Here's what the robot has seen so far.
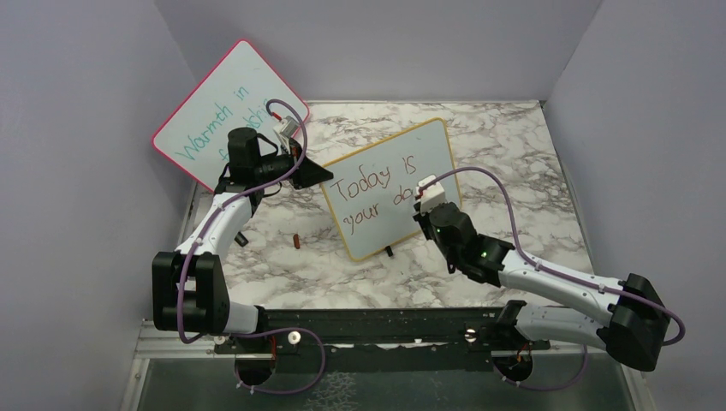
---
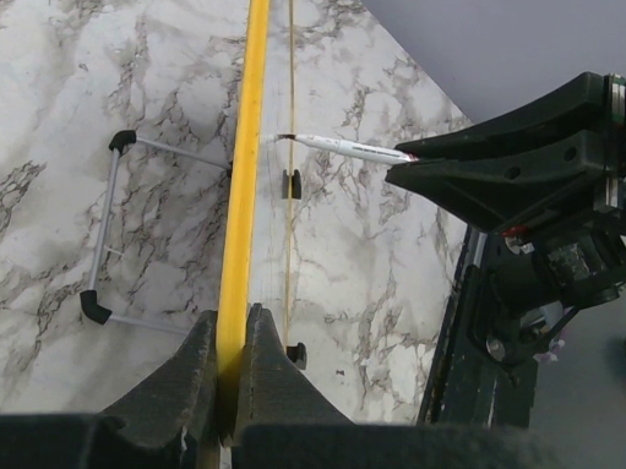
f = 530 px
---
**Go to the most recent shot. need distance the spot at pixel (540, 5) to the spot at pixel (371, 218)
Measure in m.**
~0.400 metres

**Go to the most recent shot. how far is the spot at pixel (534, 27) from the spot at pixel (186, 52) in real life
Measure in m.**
~0.495 metres

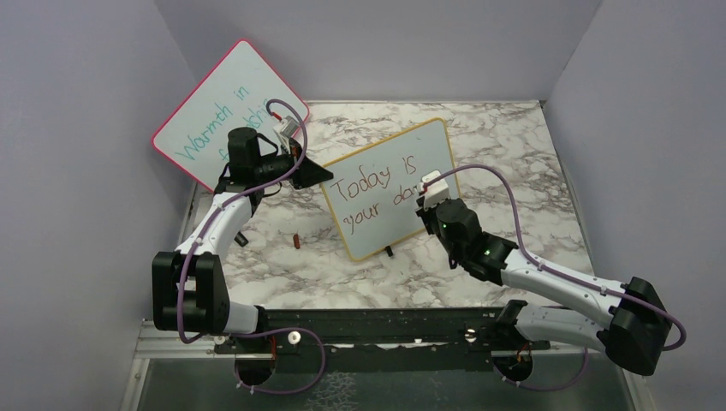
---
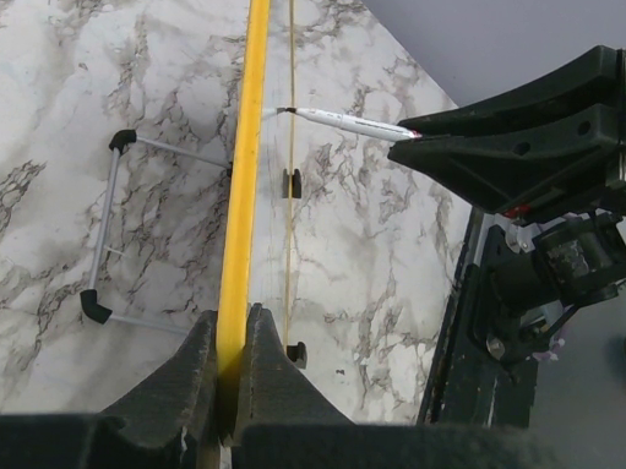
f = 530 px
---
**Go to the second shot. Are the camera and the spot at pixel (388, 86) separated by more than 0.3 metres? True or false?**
true

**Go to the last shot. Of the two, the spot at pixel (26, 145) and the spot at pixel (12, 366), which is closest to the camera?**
the spot at pixel (12, 366)

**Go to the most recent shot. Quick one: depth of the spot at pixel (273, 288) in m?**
~0.440 metres

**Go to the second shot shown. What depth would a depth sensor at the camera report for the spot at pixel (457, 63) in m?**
~0.813 metres

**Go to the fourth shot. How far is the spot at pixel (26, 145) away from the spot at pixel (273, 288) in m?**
~0.216 metres

